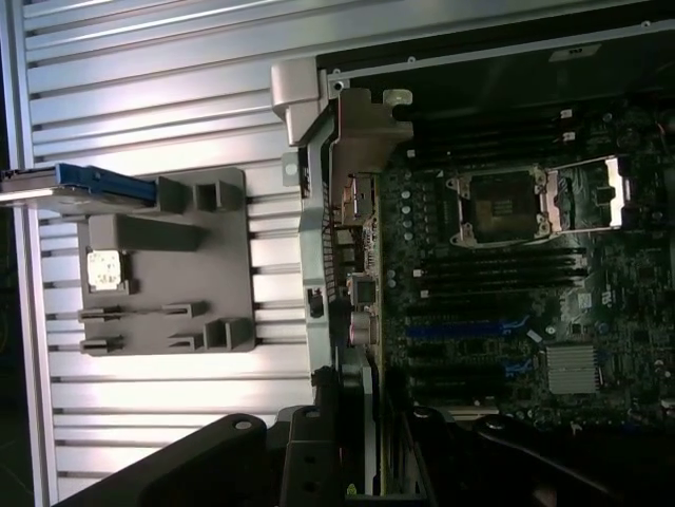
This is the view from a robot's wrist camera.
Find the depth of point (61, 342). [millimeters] about 520 mm
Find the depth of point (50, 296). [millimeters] about 522 mm
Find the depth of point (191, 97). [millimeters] about 482 mm
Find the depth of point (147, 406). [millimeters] about 498 mm
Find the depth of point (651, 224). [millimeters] about 377 mm
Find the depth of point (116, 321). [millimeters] about 494 mm
